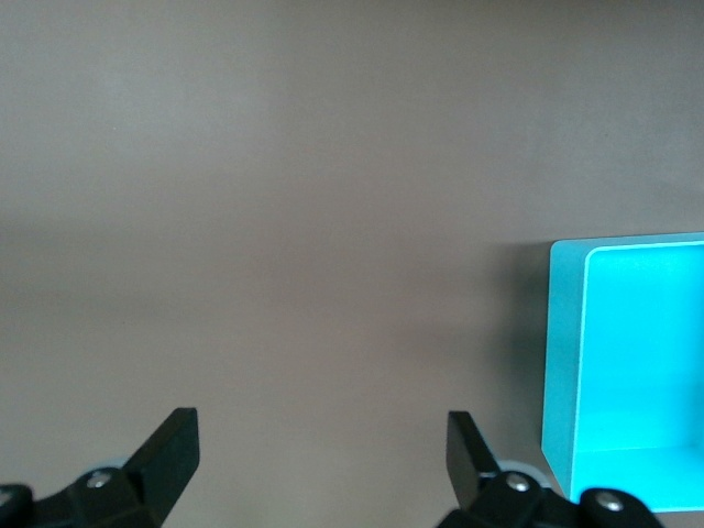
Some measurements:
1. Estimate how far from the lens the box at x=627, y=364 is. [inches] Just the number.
22.0
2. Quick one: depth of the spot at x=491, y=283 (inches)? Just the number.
21.1
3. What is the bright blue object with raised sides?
An open box or bin
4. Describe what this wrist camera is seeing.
The camera looks at a plain, dull grey-beige surface that is mostly empty. A bright blue open container sits at the right edge, partly cut off by the frame. Two black gripper fingers with silver screws reach in from the bottom.
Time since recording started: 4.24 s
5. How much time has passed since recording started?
4.24 seconds have passed since recording started.
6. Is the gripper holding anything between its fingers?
No, the space between the fingers is empty.
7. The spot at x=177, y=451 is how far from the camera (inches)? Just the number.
5.2
